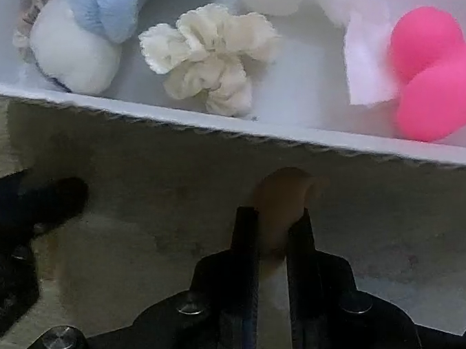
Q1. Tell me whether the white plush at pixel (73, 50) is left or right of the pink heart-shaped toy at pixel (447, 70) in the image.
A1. left

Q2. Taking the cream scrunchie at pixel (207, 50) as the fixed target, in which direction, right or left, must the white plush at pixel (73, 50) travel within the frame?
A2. right

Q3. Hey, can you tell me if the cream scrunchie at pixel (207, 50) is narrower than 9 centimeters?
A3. yes

